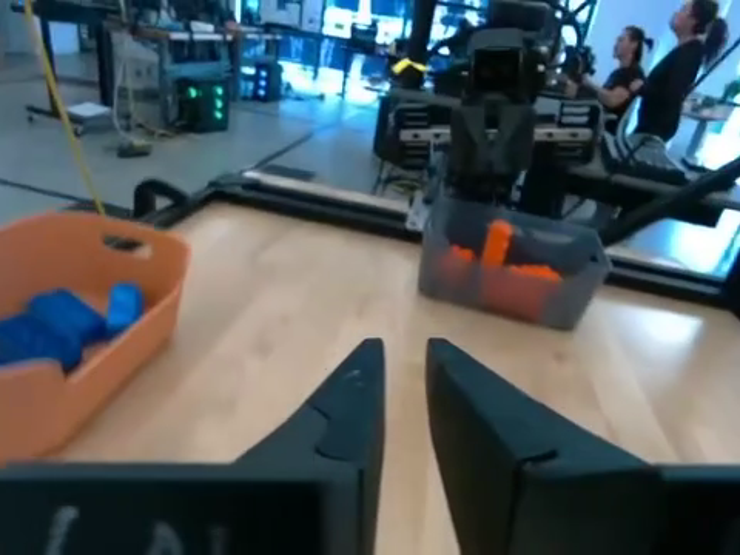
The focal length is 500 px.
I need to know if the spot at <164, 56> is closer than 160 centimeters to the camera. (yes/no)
No

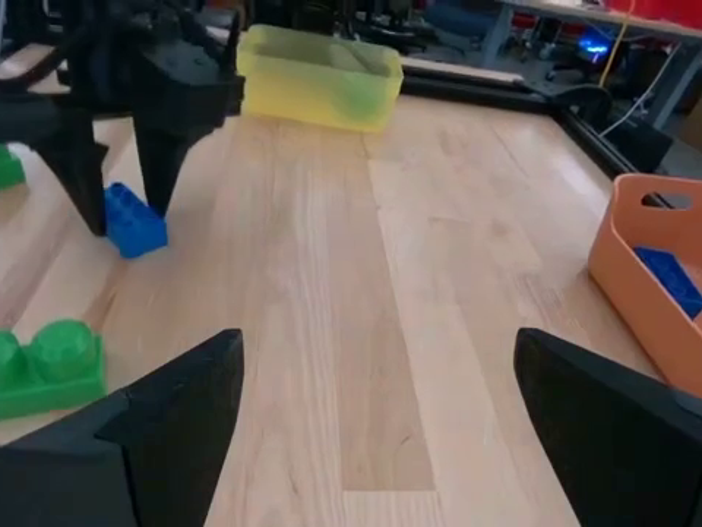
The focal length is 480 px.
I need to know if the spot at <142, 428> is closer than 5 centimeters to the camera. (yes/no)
No

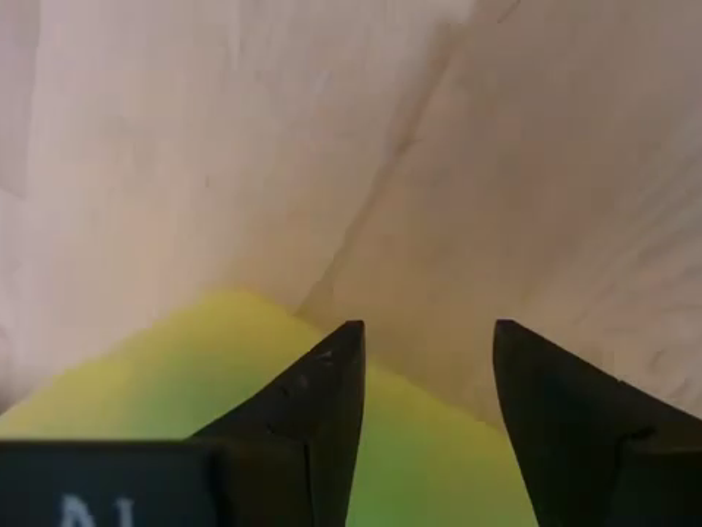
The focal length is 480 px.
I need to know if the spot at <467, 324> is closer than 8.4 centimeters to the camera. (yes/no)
No

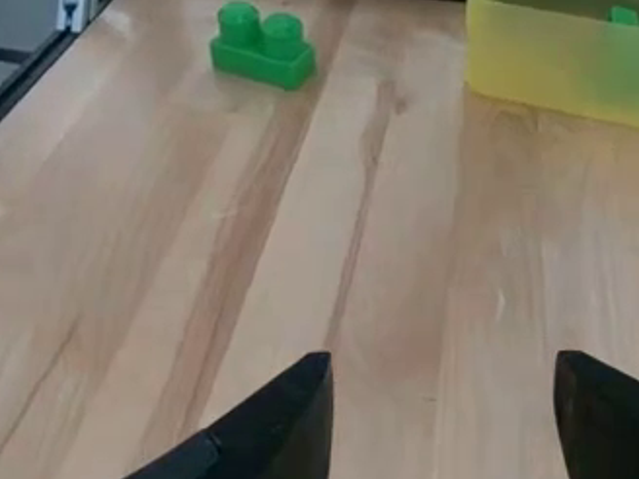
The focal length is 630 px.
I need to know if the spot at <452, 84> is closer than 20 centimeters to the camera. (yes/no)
No

